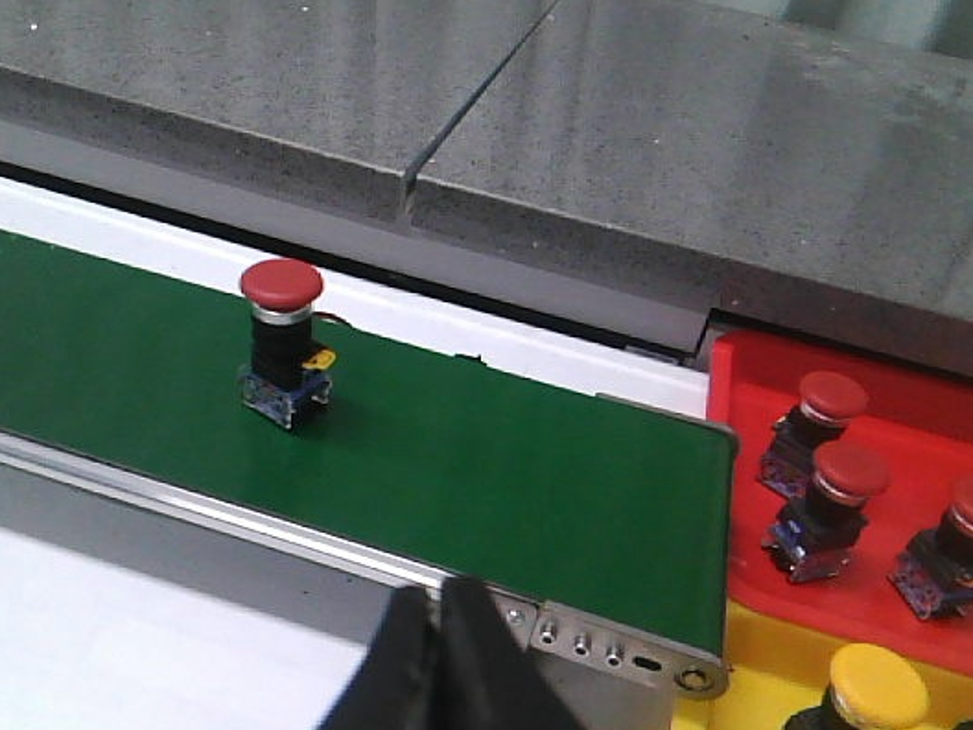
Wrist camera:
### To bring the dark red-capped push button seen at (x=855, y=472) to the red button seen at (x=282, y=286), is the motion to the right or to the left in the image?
Left.

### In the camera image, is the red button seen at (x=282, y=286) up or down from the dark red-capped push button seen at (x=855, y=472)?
Up.

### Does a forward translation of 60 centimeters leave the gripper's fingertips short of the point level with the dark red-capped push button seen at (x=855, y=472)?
No.

